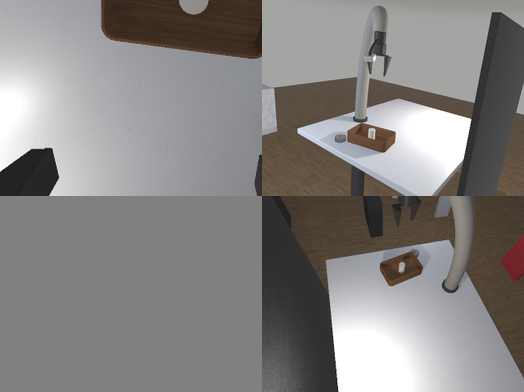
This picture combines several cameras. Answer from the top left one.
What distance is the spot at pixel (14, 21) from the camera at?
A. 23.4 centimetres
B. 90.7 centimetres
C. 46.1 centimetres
C
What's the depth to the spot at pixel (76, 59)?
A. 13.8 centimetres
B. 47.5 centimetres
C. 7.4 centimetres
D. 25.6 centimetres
B
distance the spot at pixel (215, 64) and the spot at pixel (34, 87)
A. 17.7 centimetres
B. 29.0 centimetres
B
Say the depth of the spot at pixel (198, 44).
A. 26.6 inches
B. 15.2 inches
B
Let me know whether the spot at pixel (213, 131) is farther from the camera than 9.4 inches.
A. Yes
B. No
A
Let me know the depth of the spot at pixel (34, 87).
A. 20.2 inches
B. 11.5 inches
A
